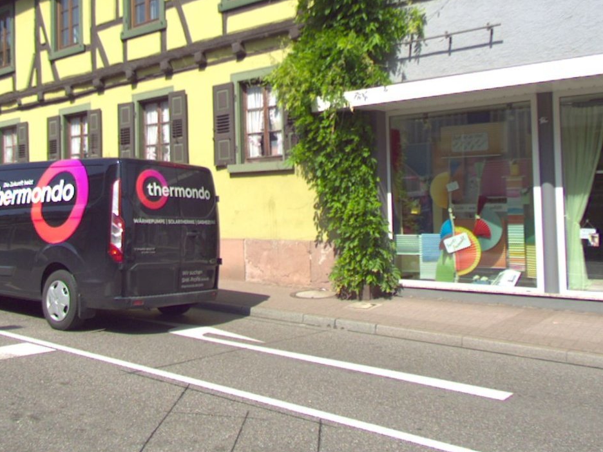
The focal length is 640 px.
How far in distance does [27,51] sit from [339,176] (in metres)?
9.31

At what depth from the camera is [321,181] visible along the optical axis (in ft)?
32.1

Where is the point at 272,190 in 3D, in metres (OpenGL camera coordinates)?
(-0.47, 0.55, -10.33)

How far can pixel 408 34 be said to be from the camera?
8937 millimetres

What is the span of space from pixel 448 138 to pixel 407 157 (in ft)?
2.20

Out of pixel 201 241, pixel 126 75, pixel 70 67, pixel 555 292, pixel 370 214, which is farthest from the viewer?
pixel 70 67

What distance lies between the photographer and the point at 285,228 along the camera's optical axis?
10.5 meters

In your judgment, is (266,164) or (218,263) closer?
(218,263)

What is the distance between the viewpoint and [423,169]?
997 cm

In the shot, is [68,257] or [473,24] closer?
[68,257]

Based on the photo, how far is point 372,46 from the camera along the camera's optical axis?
28.6 ft

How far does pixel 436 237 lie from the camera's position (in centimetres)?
951

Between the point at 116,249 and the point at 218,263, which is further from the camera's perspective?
the point at 218,263

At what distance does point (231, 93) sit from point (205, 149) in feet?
3.74

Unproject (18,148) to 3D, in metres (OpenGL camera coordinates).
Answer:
(-7.08, 1.87, -15.32)

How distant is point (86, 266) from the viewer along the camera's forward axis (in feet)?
23.7

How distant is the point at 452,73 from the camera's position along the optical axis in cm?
860

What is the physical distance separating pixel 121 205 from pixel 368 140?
3912mm

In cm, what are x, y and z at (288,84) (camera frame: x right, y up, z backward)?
(-19, 197, -909)

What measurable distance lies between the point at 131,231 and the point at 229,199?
1.40 metres

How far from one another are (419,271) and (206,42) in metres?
5.16

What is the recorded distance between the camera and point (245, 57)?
10.6 metres

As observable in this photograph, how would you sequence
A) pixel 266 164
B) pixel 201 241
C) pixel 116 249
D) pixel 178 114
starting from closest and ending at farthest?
pixel 116 249
pixel 201 241
pixel 266 164
pixel 178 114
